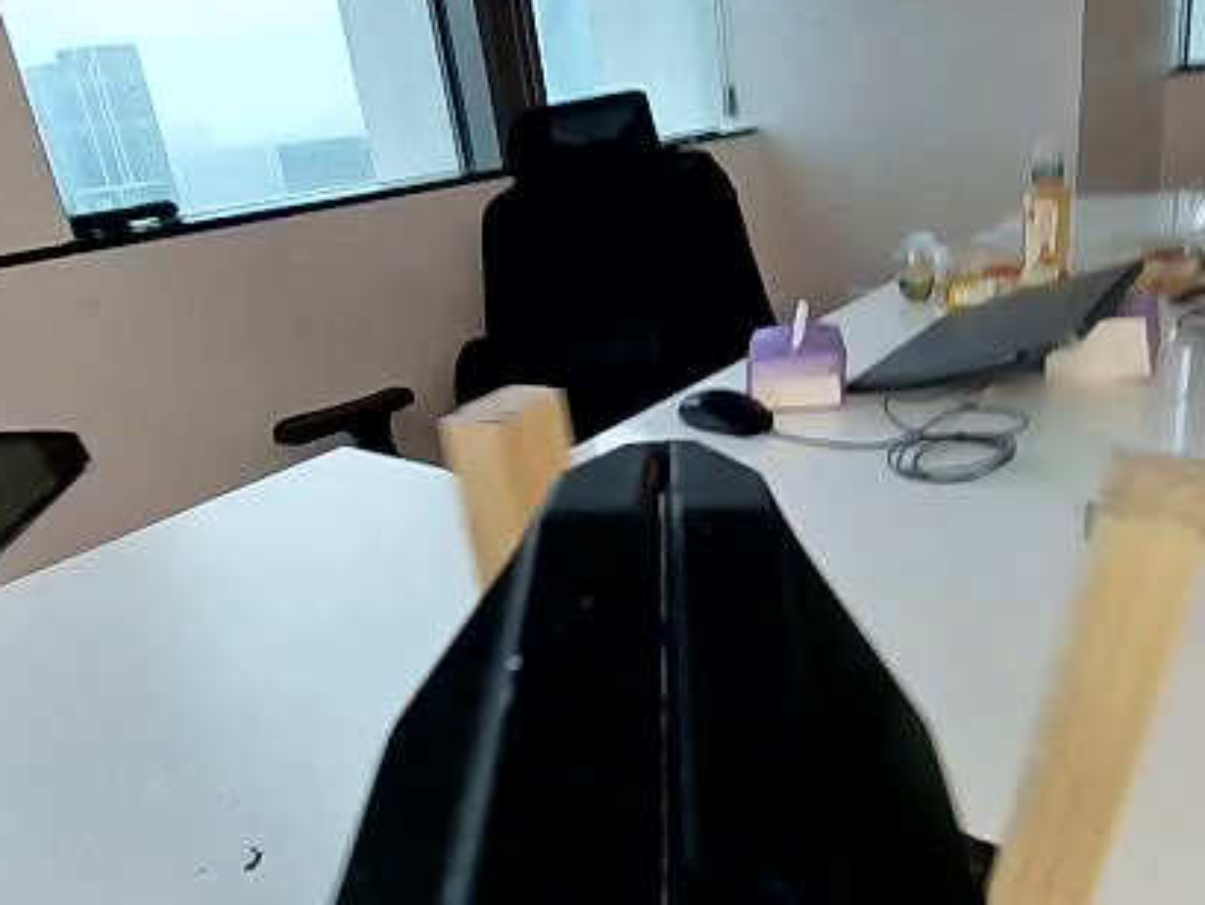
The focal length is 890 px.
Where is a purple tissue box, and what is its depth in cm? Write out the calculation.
Pixel: (786, 377)
Endpoints: (747, 367), (844, 367)
Apparent size = 844 - 747 = 97 px
True size ≈ 9.7 cm
Distance = focal length × true size / apparent size = 890 × 9.7 / 97 = 89.0 cm
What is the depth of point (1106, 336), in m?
0.865
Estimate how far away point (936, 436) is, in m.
0.779
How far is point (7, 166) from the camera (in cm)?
119.9
